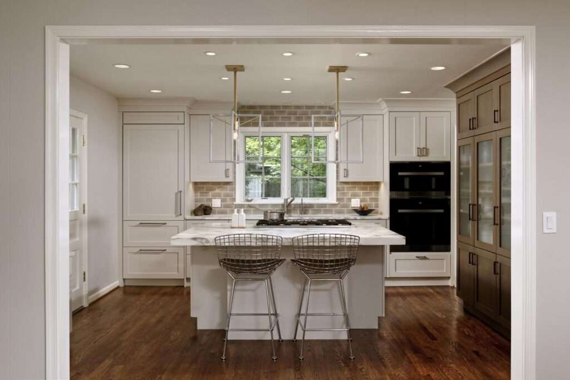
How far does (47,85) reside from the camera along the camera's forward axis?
2311 mm

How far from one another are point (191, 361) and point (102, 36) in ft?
7.73

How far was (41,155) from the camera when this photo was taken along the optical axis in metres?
2.32

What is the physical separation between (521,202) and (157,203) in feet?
15.4

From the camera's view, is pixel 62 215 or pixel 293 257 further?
pixel 293 257

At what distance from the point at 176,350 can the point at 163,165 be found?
2957mm

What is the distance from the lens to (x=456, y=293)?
5.07 meters

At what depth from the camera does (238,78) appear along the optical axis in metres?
4.81

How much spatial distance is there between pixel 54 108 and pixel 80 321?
111 inches

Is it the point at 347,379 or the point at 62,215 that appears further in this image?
the point at 347,379

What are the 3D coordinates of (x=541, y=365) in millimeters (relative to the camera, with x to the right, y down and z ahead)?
(1322, 903, 2336)

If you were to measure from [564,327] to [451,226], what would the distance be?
375 cm

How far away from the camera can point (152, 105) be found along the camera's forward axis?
5.97 metres

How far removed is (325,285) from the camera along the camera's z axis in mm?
3930

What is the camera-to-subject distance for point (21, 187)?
7.61 feet

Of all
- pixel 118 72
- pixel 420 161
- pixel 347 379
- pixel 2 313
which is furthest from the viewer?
pixel 420 161

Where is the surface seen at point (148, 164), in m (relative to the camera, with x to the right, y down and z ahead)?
(-1.81, -0.33, 6.01)

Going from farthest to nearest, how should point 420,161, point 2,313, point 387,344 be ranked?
point 420,161
point 387,344
point 2,313

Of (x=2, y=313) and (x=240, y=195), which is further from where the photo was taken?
(x=240, y=195)

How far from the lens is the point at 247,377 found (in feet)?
10.3

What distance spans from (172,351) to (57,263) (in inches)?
63.3

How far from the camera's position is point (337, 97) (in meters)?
4.54

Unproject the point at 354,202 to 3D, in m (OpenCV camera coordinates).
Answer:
(1.00, 0.18, 6.48)
